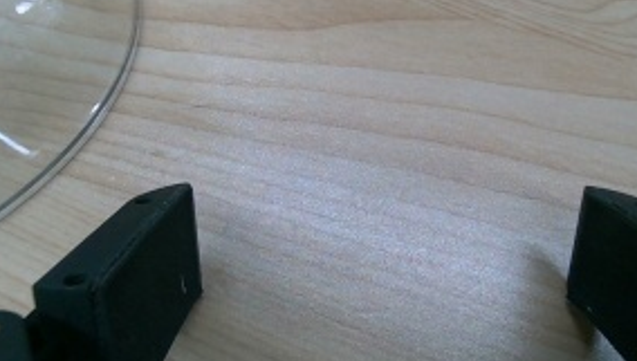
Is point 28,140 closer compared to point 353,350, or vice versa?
point 353,350

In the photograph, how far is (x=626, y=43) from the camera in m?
0.131

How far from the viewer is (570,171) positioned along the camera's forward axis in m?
0.113

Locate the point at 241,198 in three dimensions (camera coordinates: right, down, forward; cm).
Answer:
(-1.8, 0.4, 11.3)

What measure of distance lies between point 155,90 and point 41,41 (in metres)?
0.039

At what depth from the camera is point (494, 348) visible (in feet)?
0.312

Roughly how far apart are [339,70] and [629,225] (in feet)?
0.263

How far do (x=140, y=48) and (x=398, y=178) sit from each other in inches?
3.16

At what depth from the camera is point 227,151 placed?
0.120m

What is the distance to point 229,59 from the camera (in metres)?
0.134

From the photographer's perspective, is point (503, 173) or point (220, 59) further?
point (220, 59)

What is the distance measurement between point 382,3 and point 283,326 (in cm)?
9.6

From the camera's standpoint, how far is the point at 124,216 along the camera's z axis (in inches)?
3.00

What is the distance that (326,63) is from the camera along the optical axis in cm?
13.2

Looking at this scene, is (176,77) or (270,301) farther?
(176,77)

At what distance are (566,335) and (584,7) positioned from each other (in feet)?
0.318

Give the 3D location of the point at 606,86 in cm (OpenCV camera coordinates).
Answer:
(7.6, -2.5, 12.5)

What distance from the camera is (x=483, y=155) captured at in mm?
116

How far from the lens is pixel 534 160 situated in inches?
4.52

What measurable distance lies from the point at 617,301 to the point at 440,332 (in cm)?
3.4

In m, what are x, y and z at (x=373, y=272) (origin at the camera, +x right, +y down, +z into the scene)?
(0.012, 0.020, 0.104)
